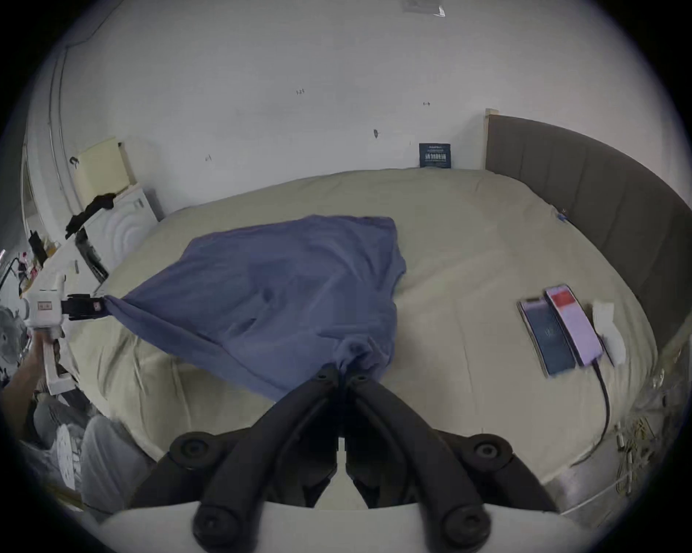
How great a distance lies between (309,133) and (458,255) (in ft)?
3.106

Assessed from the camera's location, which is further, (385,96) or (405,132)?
(405,132)

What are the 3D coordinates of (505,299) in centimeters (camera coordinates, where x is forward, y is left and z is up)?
(28.0, -26.5, -3.8)

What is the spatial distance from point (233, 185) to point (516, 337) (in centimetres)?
140.8

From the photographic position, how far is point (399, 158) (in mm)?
953

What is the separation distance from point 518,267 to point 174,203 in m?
1.853

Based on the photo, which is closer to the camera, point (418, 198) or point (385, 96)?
point (418, 198)

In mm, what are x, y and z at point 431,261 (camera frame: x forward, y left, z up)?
(368, -161, 28)

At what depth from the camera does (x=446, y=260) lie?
1.191 ft

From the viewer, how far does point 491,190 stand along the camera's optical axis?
57.1 cm

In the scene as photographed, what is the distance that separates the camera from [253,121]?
2.706ft

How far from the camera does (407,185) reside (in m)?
0.681

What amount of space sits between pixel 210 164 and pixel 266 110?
0.483 metres

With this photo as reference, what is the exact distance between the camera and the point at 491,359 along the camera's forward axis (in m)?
0.219

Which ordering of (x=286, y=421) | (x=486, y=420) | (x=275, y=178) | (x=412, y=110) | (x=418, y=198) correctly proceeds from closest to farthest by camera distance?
(x=286, y=421)
(x=486, y=420)
(x=418, y=198)
(x=412, y=110)
(x=275, y=178)

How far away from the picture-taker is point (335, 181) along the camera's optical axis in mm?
839

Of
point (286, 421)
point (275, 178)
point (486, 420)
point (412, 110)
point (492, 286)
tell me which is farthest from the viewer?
point (275, 178)

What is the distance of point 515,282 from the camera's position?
297 mm

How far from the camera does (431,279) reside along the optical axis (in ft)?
1.103

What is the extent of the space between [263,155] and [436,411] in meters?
1.246

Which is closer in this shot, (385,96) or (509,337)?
(509,337)

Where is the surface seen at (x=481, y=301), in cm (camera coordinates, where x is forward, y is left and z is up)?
(28.7, -21.8, -4.0)

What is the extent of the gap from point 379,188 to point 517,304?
22.69 inches
